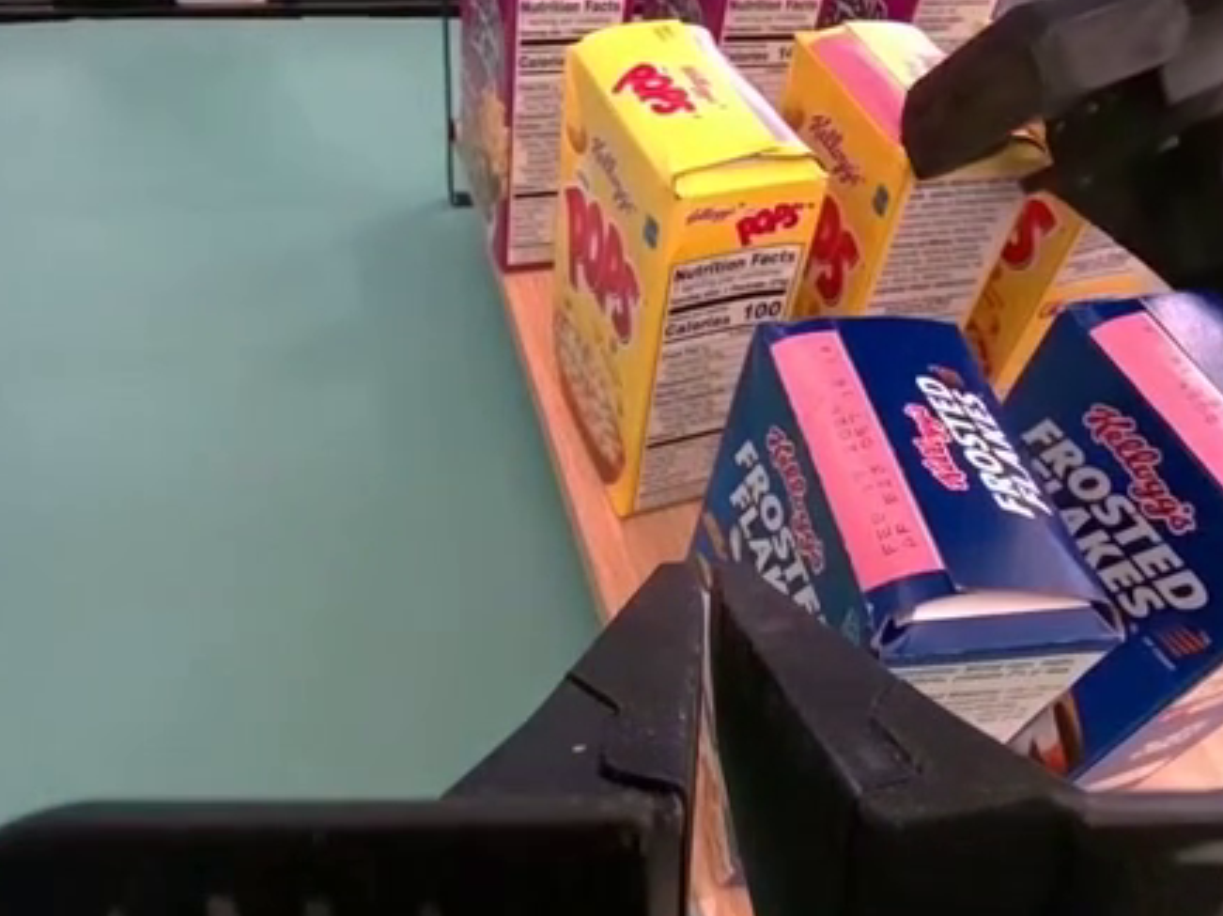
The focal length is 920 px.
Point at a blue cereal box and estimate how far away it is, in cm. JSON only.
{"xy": [880, 505], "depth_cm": 14.2}
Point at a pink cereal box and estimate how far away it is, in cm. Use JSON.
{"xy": [756, 23], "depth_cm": 31.5}
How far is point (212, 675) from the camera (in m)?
0.287
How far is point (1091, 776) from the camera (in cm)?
19.8
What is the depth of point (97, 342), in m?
0.375
